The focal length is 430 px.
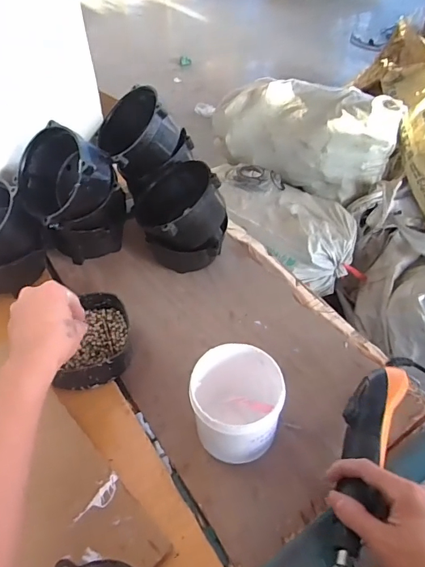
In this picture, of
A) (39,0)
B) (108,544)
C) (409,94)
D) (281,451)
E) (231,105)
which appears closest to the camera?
(108,544)

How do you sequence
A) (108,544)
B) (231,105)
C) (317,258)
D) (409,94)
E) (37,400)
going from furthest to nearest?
1. (231,105)
2. (409,94)
3. (317,258)
4. (108,544)
5. (37,400)

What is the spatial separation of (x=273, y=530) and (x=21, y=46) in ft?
2.321

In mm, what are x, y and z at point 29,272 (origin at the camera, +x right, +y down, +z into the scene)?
(-295, -18, 698)

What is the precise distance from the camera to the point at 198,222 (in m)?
0.589

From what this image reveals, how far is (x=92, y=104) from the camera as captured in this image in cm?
67.4

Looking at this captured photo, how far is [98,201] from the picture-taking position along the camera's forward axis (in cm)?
60.7

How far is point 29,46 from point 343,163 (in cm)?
119.0

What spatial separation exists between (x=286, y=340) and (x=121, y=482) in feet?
0.908

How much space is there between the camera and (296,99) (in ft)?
5.509

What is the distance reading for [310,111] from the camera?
1.622m

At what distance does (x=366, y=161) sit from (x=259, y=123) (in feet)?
1.477

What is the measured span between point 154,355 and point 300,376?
0.194 metres

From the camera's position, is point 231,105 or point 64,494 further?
point 231,105

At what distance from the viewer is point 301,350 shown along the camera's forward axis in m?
0.588

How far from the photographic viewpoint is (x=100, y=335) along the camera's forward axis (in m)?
0.581

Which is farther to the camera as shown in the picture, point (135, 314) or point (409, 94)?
point (409, 94)

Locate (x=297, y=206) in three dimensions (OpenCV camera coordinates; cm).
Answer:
(30.0, -27.2, 153.2)

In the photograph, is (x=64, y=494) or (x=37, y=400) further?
(x=64, y=494)

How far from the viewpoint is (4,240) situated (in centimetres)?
58.0

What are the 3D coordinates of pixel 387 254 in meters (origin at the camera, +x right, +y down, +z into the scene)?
(0.607, -0.099, 1.503)

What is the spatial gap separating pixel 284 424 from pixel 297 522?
0.106 meters

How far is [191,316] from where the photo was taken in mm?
620
